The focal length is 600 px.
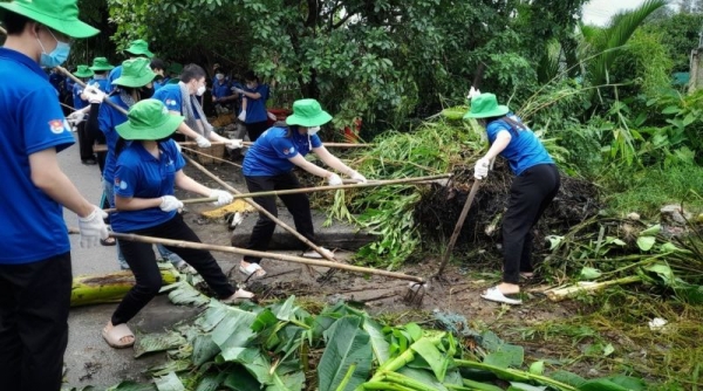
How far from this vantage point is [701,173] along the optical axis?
7.81m

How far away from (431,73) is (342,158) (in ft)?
7.19

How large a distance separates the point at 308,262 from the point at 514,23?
7.22 m

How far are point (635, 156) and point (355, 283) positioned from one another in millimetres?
5057

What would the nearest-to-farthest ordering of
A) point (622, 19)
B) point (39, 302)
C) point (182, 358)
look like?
point (39, 302) < point (182, 358) < point (622, 19)

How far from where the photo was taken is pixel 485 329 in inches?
170

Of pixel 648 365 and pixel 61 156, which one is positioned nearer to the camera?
pixel 648 365

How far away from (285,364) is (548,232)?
3257 millimetres

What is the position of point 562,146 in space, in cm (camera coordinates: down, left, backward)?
(-61, -266, -759)

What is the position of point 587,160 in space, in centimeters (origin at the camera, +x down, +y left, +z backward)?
(-44, -299, -766)

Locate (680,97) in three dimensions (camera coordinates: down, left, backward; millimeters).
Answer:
(-1479, -4968, -9133)

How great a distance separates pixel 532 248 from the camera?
5492 mm

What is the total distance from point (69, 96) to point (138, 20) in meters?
4.62

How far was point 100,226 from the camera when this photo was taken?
3070 millimetres

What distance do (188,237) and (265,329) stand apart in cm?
101

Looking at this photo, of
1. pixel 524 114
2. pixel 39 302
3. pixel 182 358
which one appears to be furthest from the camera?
pixel 524 114

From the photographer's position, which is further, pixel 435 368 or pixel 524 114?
pixel 524 114

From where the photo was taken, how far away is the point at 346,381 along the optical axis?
2.97 meters

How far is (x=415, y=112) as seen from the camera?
30.9ft

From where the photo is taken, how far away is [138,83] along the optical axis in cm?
509

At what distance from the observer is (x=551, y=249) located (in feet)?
17.9

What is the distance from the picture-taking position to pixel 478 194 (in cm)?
579

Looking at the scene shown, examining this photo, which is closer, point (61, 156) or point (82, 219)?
point (82, 219)
